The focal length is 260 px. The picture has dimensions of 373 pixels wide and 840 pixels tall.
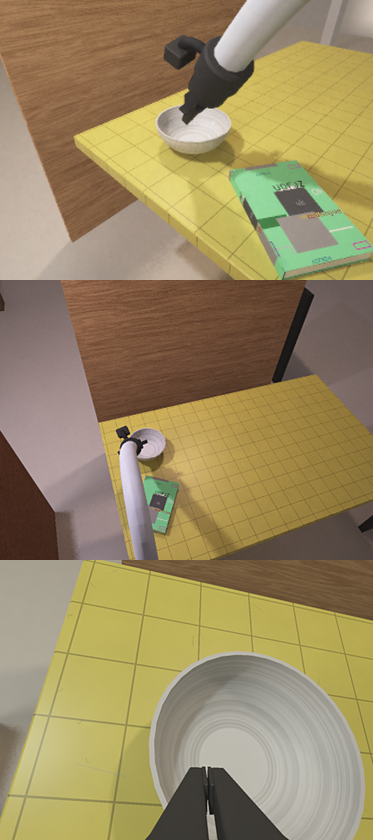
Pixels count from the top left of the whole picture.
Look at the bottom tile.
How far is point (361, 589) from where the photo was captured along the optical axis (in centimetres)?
65.9

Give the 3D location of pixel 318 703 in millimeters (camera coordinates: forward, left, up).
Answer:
(200, -102, -2)

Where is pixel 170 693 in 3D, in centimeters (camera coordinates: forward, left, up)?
(17.2, 1.1, 0.4)

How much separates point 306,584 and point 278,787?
61.7 centimetres

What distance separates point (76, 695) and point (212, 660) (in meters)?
0.111

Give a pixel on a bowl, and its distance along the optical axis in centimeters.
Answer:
[261,743], 22.1 centimeters

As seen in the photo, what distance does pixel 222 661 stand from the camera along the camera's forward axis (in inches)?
7.61

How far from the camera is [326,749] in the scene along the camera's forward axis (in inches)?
7.85

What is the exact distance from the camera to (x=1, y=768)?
760mm

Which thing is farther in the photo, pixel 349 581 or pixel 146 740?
pixel 349 581

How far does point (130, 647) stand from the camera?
23.7 centimetres

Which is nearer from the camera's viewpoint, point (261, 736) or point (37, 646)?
point (261, 736)

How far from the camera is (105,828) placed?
175mm

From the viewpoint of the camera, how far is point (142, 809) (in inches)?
7.25

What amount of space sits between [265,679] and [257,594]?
0.558 m

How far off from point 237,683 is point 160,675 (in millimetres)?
67

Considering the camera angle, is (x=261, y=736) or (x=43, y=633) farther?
(x=43, y=633)

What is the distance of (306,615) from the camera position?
0.309m
